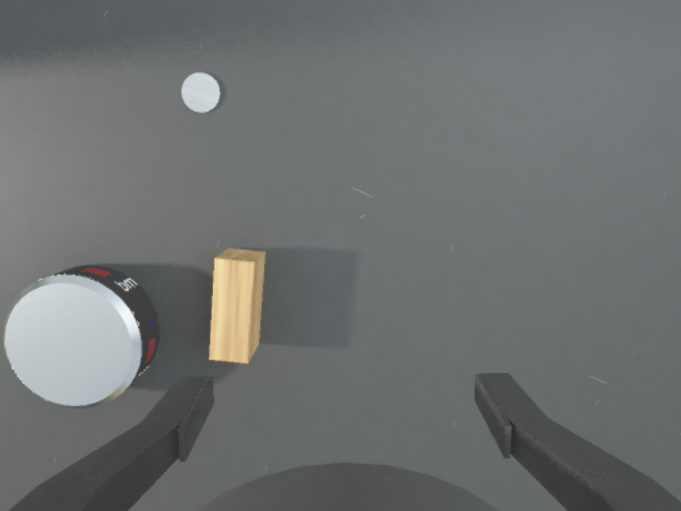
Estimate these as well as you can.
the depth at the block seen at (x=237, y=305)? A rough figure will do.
The depth at the block seen at (x=237, y=305) is 28 centimeters.
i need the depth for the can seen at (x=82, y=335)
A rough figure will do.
Judging by eye, the can seen at (x=82, y=335) is 29 centimeters from the camera.
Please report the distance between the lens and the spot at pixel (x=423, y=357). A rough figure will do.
Along the camera's viewing axis, the spot at pixel (x=423, y=357) is 32 centimeters out.
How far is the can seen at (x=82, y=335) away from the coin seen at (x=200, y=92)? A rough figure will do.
The segment joining the can seen at (x=82, y=335) and the coin seen at (x=200, y=92) has a length of 16 centimeters.
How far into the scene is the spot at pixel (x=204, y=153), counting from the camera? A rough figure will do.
In this image, the depth of the spot at pixel (x=204, y=153) is roughly 30 centimeters.
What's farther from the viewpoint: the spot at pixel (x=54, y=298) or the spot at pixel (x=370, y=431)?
Between the spot at pixel (x=54, y=298) and the spot at pixel (x=370, y=431), the object deeper in the scene is the spot at pixel (x=370, y=431).
